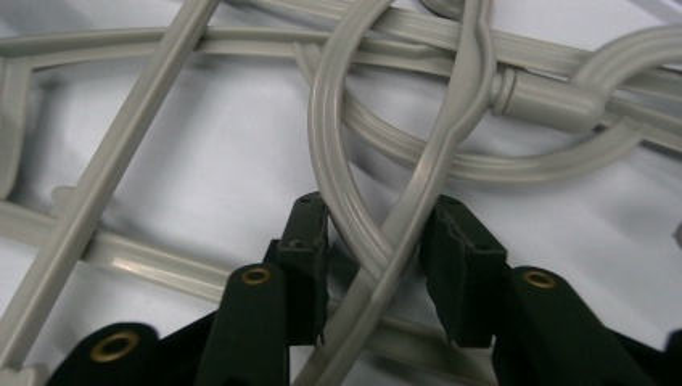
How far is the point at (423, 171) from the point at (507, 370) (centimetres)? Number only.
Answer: 4.5
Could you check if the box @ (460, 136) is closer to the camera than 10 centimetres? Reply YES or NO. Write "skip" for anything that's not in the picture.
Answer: skip
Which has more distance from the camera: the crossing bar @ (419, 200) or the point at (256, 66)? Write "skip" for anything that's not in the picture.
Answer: point at (256, 66)
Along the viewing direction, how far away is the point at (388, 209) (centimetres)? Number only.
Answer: 11.5
